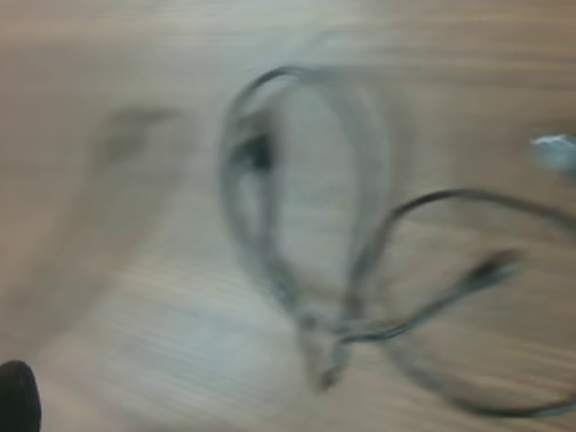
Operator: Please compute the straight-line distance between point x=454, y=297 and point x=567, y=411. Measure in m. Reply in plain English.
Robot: The Euclidean distance from point x=454, y=297 to point x=567, y=411 measures 0.070 m.
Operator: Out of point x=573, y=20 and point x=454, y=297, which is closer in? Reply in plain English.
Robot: When point x=573, y=20 and point x=454, y=297 are compared by distance to the camera, the closer is point x=573, y=20.
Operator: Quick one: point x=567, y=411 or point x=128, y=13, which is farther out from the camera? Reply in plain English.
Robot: Measured from the camera, the farther of point x=128, y=13 and point x=567, y=411 is point x=128, y=13.
